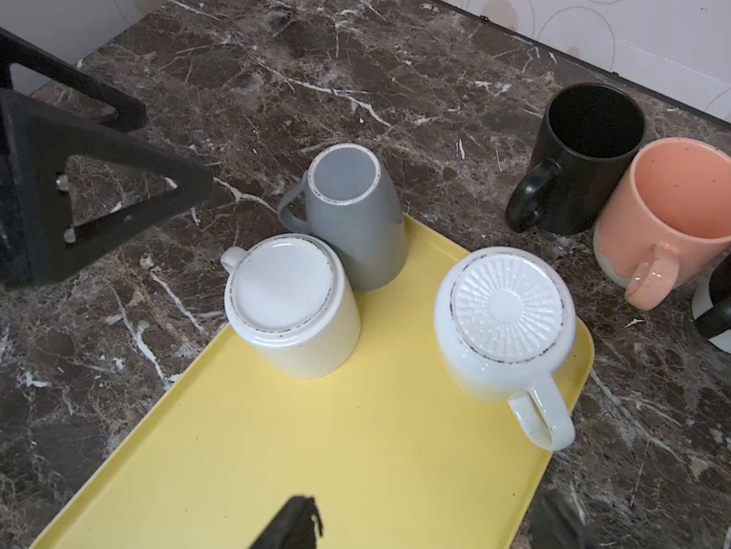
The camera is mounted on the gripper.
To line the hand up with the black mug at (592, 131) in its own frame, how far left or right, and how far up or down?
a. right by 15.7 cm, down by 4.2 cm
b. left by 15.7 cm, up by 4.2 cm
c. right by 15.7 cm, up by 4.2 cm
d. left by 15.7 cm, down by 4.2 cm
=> c
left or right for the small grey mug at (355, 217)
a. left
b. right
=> a
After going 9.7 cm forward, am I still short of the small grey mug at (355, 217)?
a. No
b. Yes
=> b
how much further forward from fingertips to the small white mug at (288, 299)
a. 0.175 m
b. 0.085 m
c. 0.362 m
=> a
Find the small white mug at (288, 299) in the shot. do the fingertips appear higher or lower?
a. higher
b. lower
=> b
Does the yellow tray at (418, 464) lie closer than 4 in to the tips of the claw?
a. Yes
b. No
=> b
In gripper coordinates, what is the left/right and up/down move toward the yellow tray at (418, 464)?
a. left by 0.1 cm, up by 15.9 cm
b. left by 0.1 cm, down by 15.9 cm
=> b
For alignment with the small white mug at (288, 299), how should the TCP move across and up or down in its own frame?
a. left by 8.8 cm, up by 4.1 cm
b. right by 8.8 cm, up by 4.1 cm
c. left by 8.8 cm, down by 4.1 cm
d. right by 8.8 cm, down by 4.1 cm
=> c
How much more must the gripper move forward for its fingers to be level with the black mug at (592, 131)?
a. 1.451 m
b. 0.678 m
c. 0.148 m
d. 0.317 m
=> d
